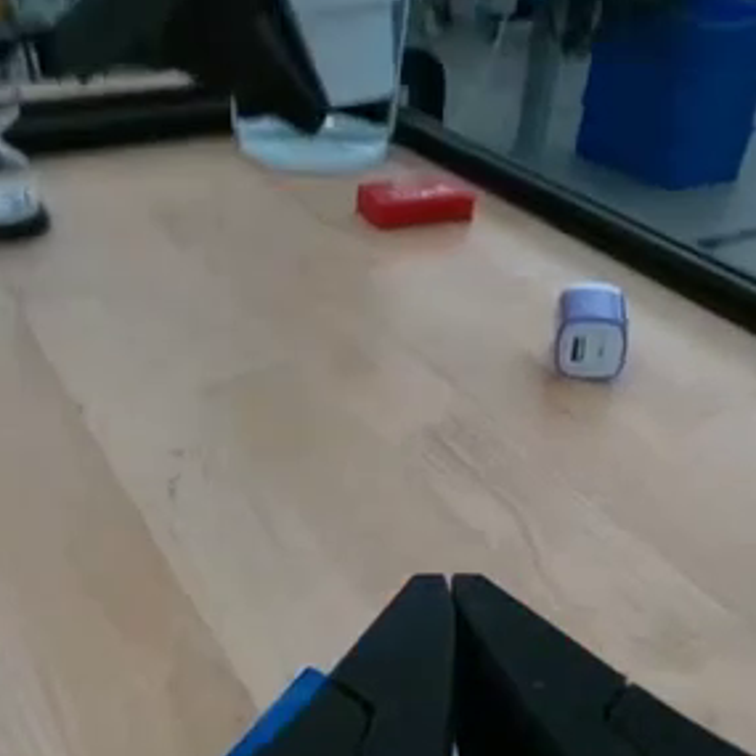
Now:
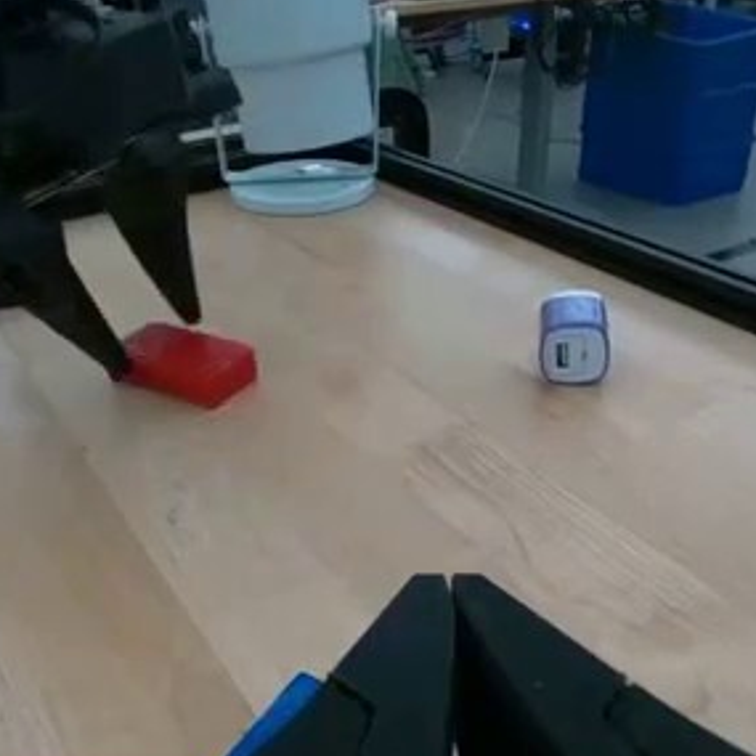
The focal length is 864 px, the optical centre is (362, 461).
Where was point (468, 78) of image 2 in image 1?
[473, 37]
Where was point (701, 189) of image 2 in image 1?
[697, 175]
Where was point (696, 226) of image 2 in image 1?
[689, 212]
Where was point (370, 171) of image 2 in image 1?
[385, 132]
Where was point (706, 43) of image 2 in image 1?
[717, 27]
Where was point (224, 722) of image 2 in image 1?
[222, 709]
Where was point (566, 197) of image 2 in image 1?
[563, 171]
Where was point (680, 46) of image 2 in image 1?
[692, 27]
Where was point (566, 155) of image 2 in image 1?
[565, 127]
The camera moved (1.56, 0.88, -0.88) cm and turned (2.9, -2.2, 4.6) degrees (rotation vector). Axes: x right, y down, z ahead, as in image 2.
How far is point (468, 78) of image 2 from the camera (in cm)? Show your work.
Same point in image 1: (473, 37)
Lens distortion: small
Without the rotation = (473, 37) rotated by (-2.9, 2.2, -4.6) degrees = (472, 79)
Parallax in x = 472 - 468 = 4 px, too small to triangulate
Estimated depth ≈ 426.7 cm
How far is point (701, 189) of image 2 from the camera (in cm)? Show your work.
Same point in image 1: (697, 175)
Lens distortion: small
Without the rotation = (697, 175) rotated by (-2.9, 2.2, -4.6) degrees = (708, 192)
Parallax in x = 708 - 701 = 7 px, too small to triangulate
Estimated depth ≈ 308.4 cm
